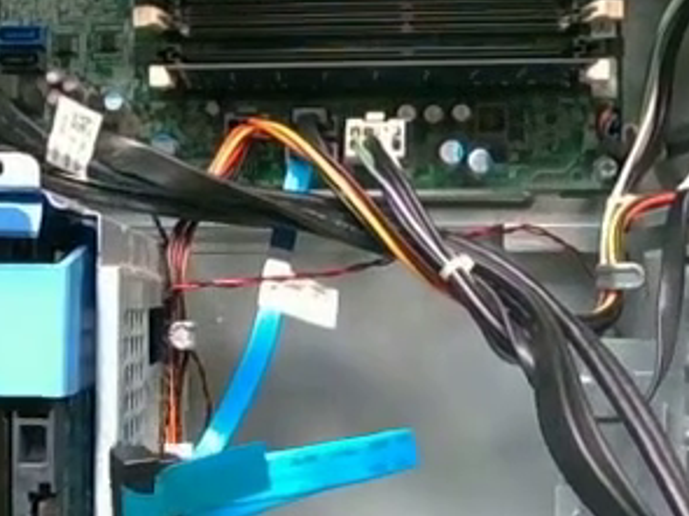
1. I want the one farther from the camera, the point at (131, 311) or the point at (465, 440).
the point at (465, 440)
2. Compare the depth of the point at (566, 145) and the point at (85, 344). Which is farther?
the point at (566, 145)
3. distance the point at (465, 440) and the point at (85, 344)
18.1 cm
